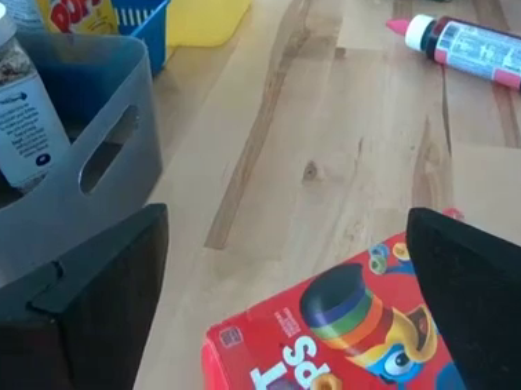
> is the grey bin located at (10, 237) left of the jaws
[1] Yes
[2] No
[1]
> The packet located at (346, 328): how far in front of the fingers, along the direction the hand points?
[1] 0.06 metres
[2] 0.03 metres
[2]
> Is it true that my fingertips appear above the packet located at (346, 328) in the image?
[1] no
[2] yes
[2]
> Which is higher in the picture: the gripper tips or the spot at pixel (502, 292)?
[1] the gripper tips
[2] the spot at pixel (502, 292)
[1]
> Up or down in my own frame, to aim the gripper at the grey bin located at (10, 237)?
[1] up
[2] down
[2]
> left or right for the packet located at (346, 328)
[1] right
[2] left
[1]
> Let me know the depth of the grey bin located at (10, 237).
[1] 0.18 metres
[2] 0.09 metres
[1]
